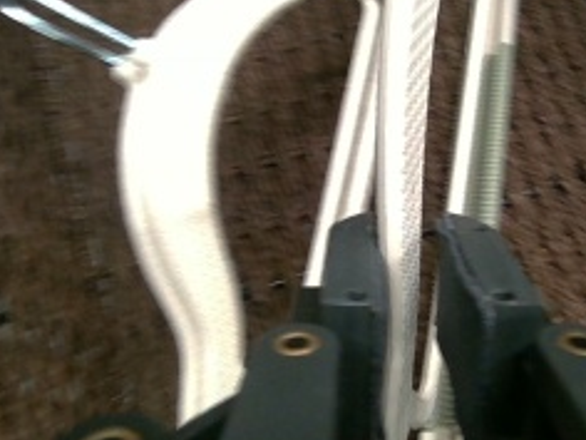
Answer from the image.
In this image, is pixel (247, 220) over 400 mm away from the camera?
No

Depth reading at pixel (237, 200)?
About 222 mm

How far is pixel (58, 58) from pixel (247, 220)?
About 115 mm

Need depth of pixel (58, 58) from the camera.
About 250 mm

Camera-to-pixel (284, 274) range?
About 210 mm

